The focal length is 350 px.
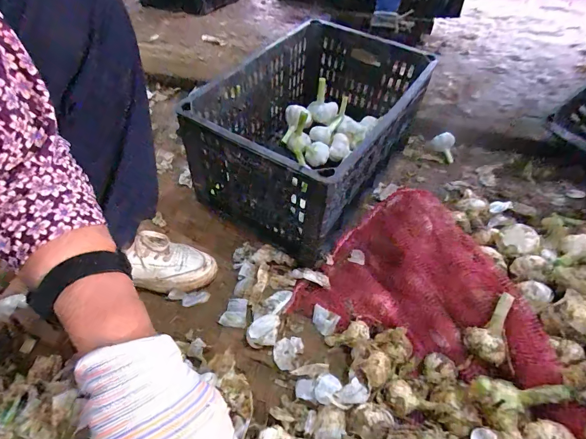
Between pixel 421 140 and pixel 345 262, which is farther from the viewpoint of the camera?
pixel 421 140

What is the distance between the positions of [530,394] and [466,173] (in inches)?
19.95

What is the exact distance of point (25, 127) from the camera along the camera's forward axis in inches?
10.05

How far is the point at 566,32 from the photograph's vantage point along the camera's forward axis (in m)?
1.257

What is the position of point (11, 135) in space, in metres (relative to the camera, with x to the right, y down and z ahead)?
(-0.198, -0.059, 0.238)

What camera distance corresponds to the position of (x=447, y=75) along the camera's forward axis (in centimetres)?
100.4

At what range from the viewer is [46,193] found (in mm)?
270

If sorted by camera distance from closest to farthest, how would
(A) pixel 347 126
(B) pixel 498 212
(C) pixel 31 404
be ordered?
1. (C) pixel 31 404
2. (B) pixel 498 212
3. (A) pixel 347 126

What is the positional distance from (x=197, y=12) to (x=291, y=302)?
1.208 m

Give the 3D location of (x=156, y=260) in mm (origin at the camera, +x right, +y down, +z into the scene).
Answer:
(-219, 65, 553)

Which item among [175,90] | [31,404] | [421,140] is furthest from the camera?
[175,90]

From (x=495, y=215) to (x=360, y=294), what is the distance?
34.1cm

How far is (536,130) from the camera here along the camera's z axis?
0.864 meters

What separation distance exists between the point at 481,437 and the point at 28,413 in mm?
536

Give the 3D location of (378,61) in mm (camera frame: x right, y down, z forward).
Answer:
(184, -344, 783)

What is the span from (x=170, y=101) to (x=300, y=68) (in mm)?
427

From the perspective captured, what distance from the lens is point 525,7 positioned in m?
1.661

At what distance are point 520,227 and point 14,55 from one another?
666mm

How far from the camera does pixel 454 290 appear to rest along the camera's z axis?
54.8 centimetres

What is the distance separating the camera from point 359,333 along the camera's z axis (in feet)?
1.721

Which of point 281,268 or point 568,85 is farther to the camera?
point 568,85

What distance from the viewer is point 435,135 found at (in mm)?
902

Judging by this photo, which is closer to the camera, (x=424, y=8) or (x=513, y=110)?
(x=513, y=110)
